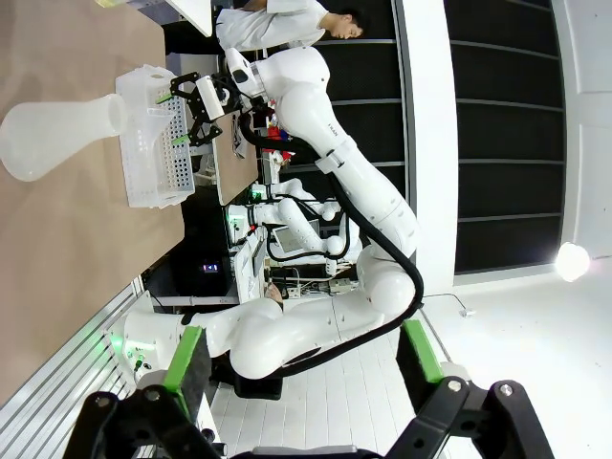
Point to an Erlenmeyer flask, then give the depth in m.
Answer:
[57, 135], 0.304 m

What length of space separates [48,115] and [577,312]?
4771mm

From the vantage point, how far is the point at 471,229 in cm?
452.9

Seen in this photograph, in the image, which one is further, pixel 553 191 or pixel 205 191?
pixel 553 191

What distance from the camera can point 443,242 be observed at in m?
4.46

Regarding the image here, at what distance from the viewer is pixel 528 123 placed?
4.07 meters

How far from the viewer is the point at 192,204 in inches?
96.76

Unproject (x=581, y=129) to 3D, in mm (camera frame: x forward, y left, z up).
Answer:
(3677, -4027, 1553)

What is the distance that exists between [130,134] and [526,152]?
5.15 metres

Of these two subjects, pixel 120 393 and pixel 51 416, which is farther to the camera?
pixel 120 393

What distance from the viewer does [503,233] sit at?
4.54 metres

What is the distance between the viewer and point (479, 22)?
369.6 centimetres

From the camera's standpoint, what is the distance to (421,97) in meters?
3.97

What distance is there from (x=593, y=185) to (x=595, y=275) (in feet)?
4.36

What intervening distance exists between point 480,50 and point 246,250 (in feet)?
13.76

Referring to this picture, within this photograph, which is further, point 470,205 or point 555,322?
point 470,205

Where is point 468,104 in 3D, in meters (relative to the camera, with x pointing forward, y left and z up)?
(4.044, -2.188, 1.764)

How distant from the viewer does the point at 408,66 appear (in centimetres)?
392.5
